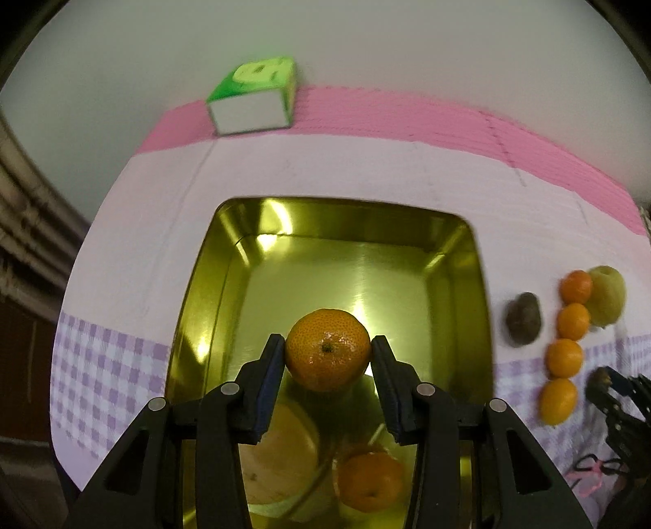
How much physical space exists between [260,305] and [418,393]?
12.9 centimetres

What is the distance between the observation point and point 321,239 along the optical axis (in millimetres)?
196

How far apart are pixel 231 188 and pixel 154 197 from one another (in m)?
0.10

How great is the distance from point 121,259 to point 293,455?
9.45 inches

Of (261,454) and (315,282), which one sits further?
(315,282)

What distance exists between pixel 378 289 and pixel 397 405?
0.11 m

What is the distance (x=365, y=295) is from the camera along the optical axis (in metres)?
0.18

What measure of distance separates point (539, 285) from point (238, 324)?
0.886 feet

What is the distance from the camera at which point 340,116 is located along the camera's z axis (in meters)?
0.28

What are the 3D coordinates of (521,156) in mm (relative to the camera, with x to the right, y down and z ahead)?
(292, -166, 264)

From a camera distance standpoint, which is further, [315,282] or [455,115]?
[455,115]

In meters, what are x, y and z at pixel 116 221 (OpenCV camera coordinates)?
(-0.249, -0.055, 0.220)

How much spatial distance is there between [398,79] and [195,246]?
0.37 meters

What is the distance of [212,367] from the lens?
152 millimetres

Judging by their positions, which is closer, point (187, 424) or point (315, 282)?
point (187, 424)

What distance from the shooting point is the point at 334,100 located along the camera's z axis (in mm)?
303

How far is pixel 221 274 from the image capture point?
171mm

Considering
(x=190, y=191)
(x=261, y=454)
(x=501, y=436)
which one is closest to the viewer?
(x=501, y=436)

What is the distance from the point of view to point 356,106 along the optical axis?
11.62 inches

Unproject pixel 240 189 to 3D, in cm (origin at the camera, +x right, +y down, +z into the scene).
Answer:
(-8.2, -7.3, 22.6)

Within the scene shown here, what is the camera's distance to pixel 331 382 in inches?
4.20

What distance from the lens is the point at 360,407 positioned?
0.14 m

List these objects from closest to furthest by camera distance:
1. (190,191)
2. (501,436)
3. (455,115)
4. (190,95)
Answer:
(501,436) → (190,191) → (455,115) → (190,95)
